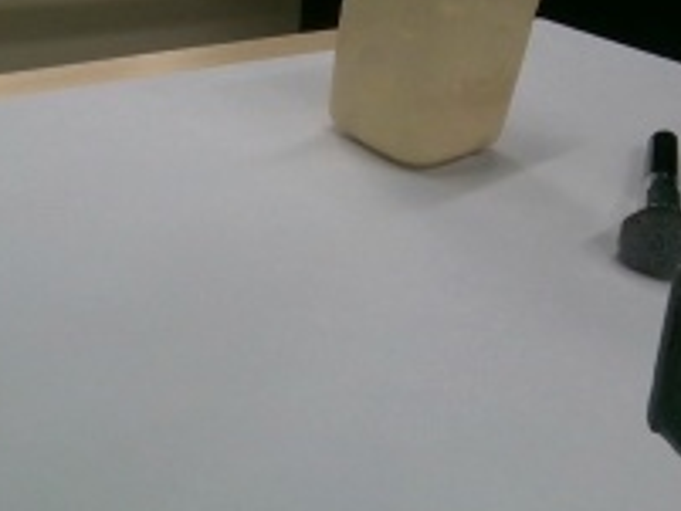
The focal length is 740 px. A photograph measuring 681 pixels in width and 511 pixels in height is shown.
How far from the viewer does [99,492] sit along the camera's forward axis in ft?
0.65

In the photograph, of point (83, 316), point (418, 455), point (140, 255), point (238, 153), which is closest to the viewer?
point (418, 455)

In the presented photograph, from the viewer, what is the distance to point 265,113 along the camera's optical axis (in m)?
0.45

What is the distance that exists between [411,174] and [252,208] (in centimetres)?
10.0

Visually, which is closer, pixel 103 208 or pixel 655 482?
pixel 655 482

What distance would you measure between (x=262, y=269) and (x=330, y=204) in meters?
0.07

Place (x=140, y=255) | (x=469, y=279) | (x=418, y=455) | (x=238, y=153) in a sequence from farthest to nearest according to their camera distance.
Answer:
1. (x=238, y=153)
2. (x=469, y=279)
3. (x=140, y=255)
4. (x=418, y=455)

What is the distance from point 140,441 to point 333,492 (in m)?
0.06

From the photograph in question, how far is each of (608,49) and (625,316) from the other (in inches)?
16.56

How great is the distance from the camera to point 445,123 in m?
0.39

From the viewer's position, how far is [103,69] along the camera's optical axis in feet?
1.75

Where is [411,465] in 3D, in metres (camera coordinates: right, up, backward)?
(0.021, -0.064, -0.229)

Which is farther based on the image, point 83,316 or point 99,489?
point 83,316

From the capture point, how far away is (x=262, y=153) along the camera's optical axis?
0.40 metres

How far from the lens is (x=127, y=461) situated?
8.25 inches

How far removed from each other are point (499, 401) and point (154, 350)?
0.12m

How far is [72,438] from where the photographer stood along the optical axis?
0.21 m

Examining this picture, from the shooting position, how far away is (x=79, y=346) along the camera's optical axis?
247 mm

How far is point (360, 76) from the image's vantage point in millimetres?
397

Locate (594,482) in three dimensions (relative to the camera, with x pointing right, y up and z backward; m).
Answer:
(0.076, -0.069, -0.236)

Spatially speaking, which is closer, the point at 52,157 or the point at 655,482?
the point at 655,482

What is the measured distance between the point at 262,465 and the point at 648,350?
163 mm

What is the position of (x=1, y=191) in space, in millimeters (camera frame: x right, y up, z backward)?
(-158, 30, -326)
